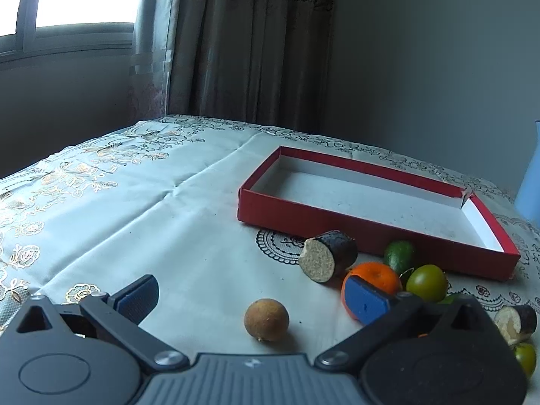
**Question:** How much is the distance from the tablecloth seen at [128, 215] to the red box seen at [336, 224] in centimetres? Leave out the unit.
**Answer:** 20.3

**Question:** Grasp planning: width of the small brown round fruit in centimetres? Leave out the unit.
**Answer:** 2.7

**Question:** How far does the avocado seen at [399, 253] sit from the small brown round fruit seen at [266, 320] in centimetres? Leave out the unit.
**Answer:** 13.3

